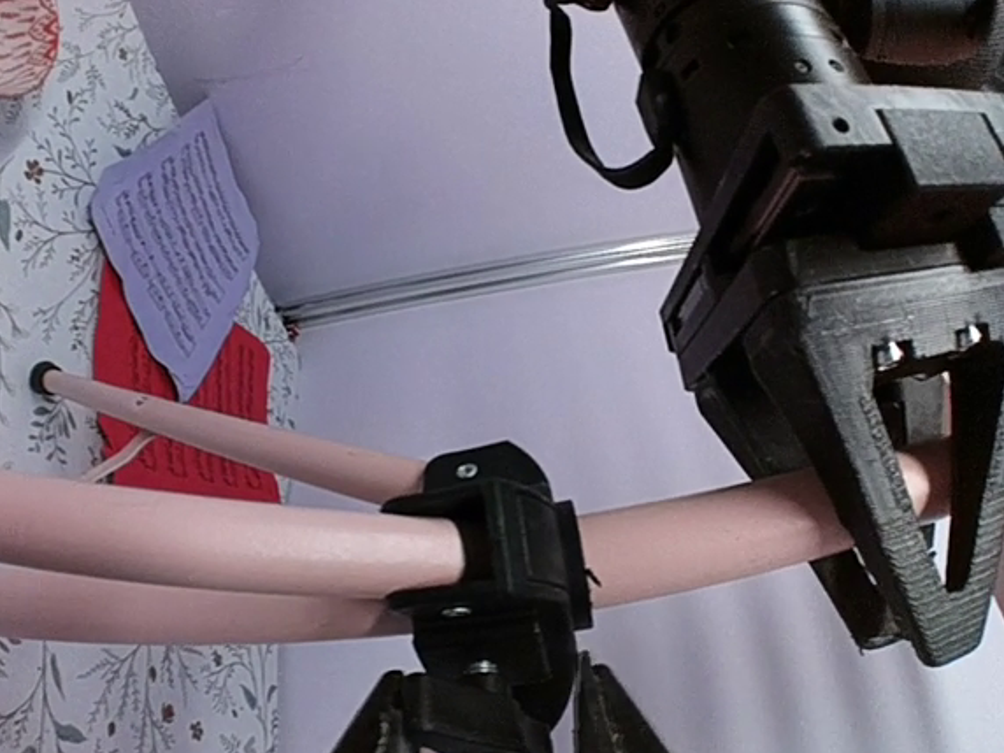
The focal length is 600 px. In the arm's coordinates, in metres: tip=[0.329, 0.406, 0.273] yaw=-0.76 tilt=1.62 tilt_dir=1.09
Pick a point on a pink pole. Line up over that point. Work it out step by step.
Pink pole: at (369, 476)
Spot straight below the gripper: (494, 692)
Offset right in the image ~ -0.029 m
Offset up in the image ~ 0.051 m
Image right, in the arm's axes = (cos(yaw), sin(yaw)) = (cos(-0.76), sin(-0.76)) = (0.725, -0.689)
Image up, in the arm's axes = (-sin(yaw), cos(yaw)) = (0.689, 0.725)
Move = offset right * image right + offset up * image up = -0.029 * (0.725, -0.689) + 0.051 * (0.689, 0.725) = (0.014, 0.057) m
Target = tip + move = (0.329, 0.406) + (0.014, 0.057) = (0.343, 0.463) m
Distance to move = sqrt(0.014**2 + 0.057**2) = 0.059 m
Lined up already (within 0.02 m)? 0.059 >= 0.02, so no
